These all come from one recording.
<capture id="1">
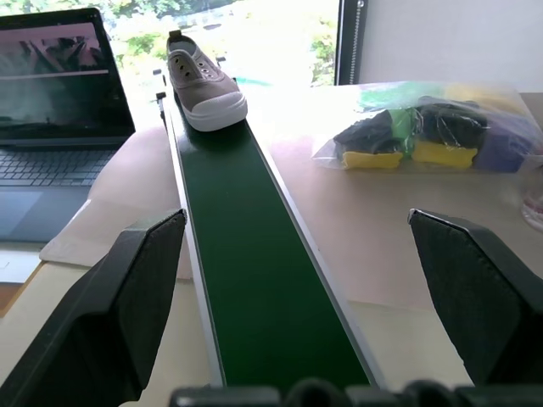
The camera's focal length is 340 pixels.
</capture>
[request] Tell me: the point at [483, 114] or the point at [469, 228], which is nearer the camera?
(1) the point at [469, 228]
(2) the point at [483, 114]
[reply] (1)
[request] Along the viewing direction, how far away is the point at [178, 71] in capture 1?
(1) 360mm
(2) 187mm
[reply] (1)
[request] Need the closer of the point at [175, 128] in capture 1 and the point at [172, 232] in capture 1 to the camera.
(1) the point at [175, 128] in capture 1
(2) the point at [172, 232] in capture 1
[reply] (2)
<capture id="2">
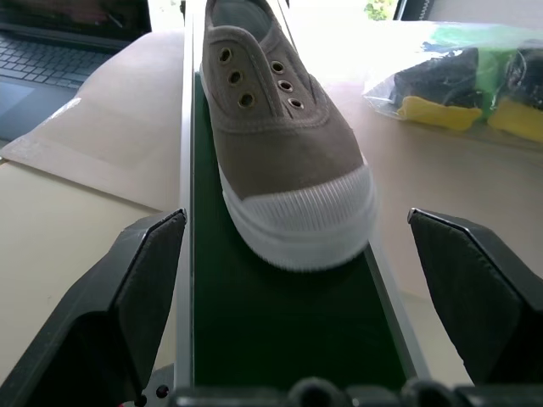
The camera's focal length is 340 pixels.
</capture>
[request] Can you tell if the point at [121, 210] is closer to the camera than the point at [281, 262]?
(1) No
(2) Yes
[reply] (1)
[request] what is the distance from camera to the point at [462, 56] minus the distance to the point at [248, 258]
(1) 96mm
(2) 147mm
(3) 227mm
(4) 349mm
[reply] (2)
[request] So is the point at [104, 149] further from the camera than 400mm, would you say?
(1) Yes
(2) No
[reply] (2)
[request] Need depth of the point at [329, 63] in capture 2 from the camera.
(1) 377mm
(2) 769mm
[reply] (1)
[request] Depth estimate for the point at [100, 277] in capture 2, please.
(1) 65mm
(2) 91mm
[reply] (1)
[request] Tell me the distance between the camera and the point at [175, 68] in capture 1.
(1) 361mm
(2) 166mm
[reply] (1)
